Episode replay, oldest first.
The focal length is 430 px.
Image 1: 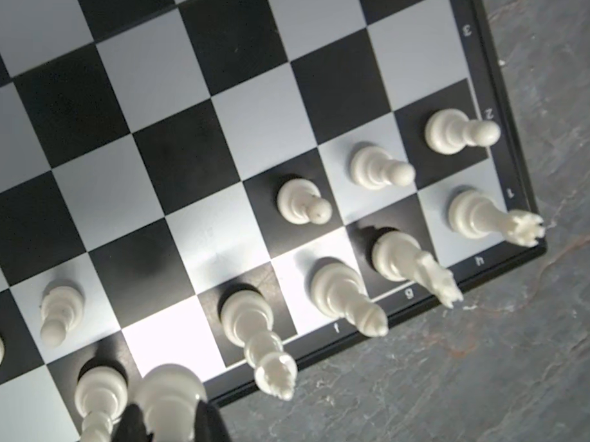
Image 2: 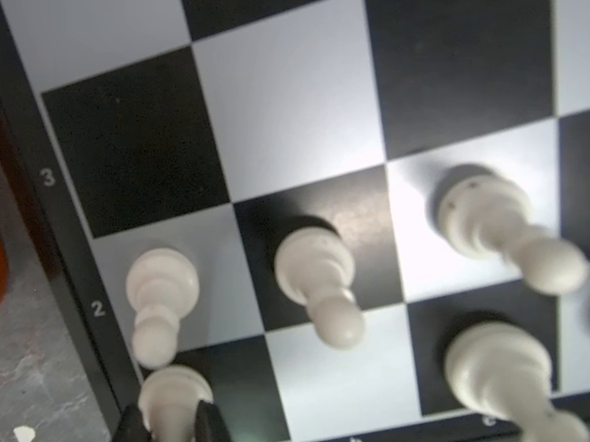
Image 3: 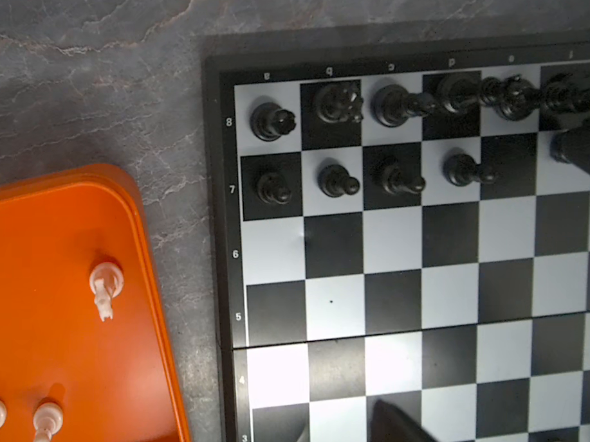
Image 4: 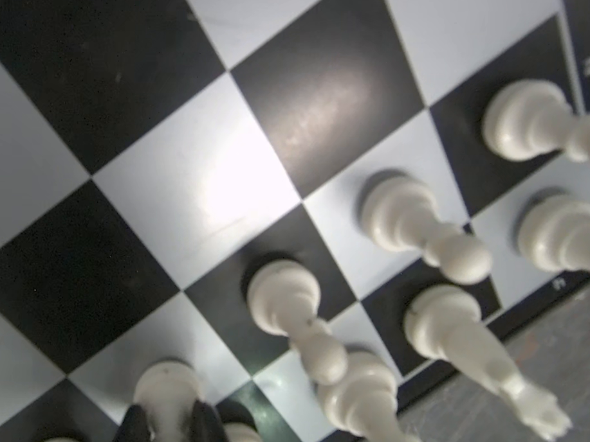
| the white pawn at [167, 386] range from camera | 9.5 cm |
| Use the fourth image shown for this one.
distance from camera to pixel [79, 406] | 9.4 cm |
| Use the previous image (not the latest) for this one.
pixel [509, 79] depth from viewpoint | 24.6 cm |
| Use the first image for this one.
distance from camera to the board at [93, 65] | 13.6 cm |
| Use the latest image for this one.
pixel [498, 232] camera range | 12.5 cm |
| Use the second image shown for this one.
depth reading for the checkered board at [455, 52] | 8.9 cm |
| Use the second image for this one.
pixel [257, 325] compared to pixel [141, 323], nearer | pixel [141, 323] |
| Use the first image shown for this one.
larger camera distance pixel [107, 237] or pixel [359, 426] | pixel [359, 426] |
